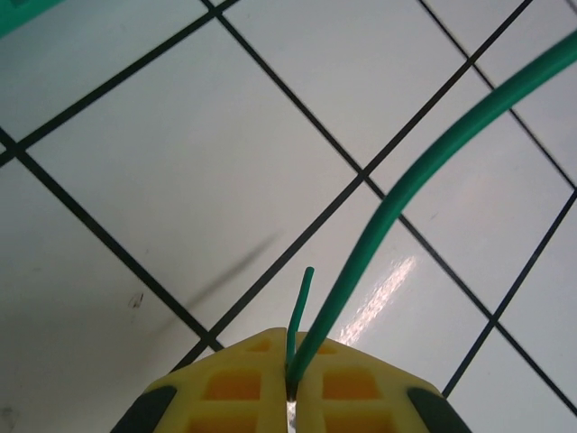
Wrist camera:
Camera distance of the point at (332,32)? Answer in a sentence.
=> That's 6.9 inches.
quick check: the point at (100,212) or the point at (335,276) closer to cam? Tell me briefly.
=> The point at (100,212), by the look of it.
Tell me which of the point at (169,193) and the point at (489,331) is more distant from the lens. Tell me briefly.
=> Looks like the point at (489,331).
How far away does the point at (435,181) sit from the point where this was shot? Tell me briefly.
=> Roughly 7.1 inches from the viewpoint.
